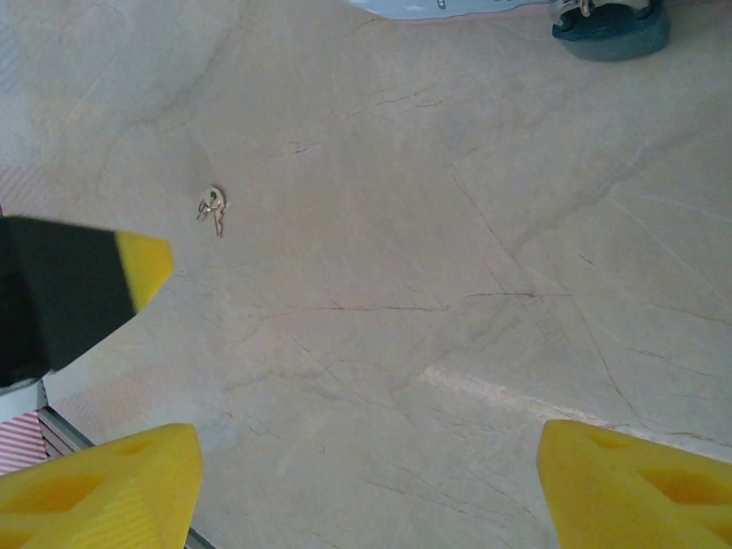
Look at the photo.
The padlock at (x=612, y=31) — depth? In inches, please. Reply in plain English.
Looks like 4.4 inches.

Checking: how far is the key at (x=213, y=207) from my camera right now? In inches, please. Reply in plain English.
Roughly 10.8 inches from the viewpoint.

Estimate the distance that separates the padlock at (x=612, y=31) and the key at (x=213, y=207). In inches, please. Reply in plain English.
Approximately 8.8 inches.

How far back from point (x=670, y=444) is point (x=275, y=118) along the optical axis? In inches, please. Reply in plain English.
Depth difference is 3.0 inches.

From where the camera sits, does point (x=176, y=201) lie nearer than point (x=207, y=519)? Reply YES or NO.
YES.

